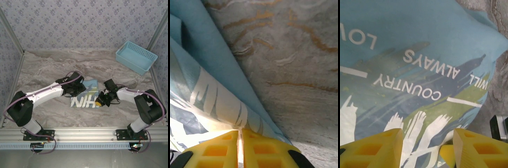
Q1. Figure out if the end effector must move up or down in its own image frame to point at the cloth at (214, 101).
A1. up

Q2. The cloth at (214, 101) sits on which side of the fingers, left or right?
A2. left

